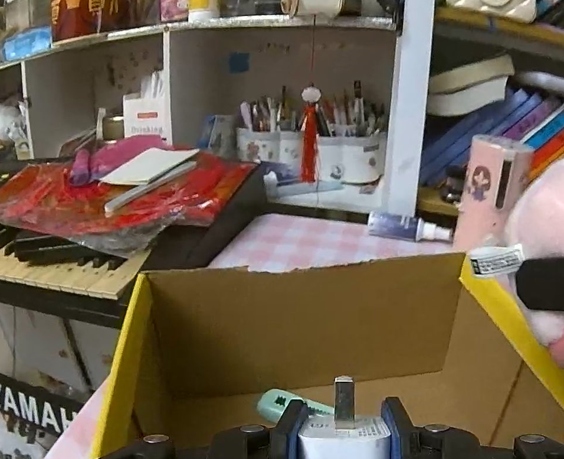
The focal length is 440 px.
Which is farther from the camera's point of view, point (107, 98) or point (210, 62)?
point (107, 98)

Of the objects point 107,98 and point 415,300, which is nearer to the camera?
point 415,300

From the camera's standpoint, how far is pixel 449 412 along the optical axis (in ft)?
1.001

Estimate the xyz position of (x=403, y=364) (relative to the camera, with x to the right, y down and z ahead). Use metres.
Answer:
(0.099, 0.110, 0.339)

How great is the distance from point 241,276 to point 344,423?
19.0 centimetres

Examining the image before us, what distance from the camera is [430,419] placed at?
0.300 meters

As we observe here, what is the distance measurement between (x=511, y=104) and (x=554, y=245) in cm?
57.0

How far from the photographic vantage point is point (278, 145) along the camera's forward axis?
832 millimetres

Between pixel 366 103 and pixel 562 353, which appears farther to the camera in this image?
pixel 366 103

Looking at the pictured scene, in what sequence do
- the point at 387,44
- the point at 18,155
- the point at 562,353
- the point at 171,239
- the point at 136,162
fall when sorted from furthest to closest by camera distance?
the point at 18,155
the point at 387,44
the point at 136,162
the point at 171,239
the point at 562,353

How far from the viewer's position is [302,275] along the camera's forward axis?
0.976 ft

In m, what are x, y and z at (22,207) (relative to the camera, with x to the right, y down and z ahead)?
(-0.399, -0.050, 0.594)

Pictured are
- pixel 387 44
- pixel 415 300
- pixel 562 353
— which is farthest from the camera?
pixel 387 44

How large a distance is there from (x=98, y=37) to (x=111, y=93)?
12.60 inches

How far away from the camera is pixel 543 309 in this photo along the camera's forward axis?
0.128 meters

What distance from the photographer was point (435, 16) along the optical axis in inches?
20.91

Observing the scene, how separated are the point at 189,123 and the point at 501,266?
0.744 m

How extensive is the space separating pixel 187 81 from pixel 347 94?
310 mm

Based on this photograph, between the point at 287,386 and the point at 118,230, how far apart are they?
0.290 metres

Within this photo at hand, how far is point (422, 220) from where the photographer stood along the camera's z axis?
1.929 feet

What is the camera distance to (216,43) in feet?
2.812

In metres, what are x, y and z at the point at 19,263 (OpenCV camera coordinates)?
(-0.368, 0.031, 0.535)

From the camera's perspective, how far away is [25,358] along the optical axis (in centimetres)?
117.7
